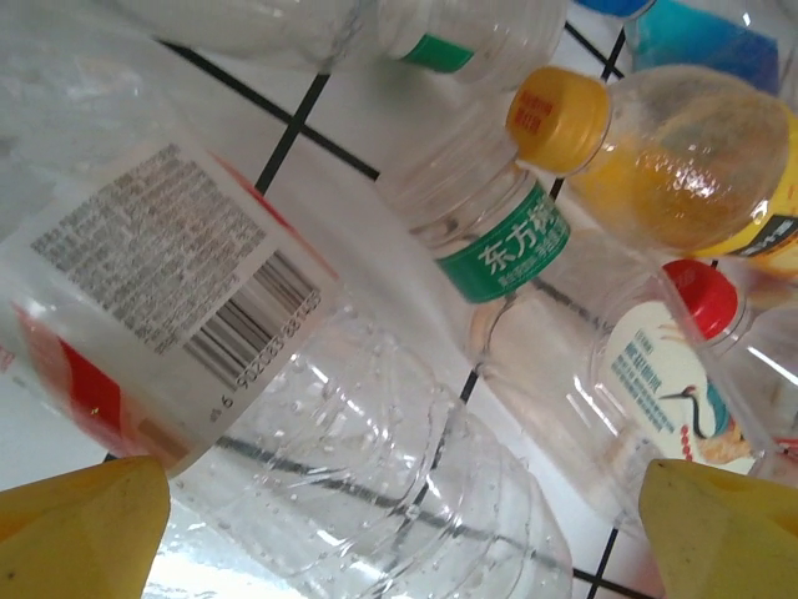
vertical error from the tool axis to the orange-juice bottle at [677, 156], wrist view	4 centimeters up
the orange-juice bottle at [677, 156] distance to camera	16 centimeters
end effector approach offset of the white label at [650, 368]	5 centimeters
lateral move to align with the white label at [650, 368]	7 centimeters to the right
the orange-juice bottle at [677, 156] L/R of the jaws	Right
